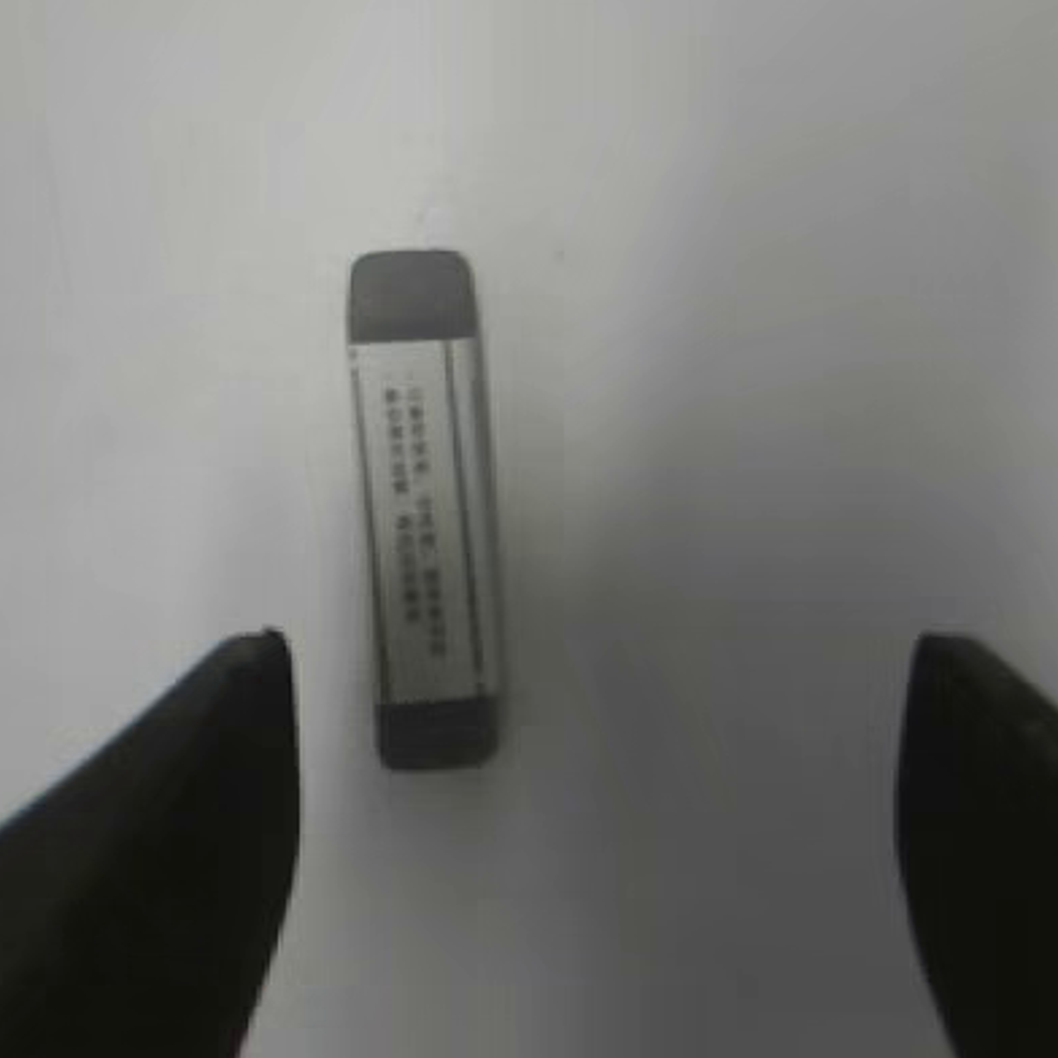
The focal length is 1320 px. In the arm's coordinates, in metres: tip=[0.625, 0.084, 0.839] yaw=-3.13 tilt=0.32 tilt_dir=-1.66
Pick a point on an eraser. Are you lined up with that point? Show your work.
Eraser: pixel (425, 511)
Going straight down, the gripper lands at: (572, 623)
Gap right in the image ≈ -0.019 m
Gap up in the image ≈ 0.017 m
Image right, in the arm's axes = (cos(yaw), sin(yaw)) = (cos(-3.13), sin(-3.13)) = (-1.000, -0.012)
Image up, in the arm's axes = (-sin(yaw), cos(yaw)) = (0.012, -1.000)
Move = gap right × image right + gap up × image up = -0.019 × (-1.000, -0.012) + 0.017 × (0.012, -1.000) = (0.019, -0.017) m
Goal = tip + move = (0.625, 0.084) + (0.019, -0.017) = (0.644, 0.067) m
Length of the move = √(0.019² + (-0.017)²) = 0.025 m
Lined up (within 0.02 m)? 0.025 ≥ 0.02, so no
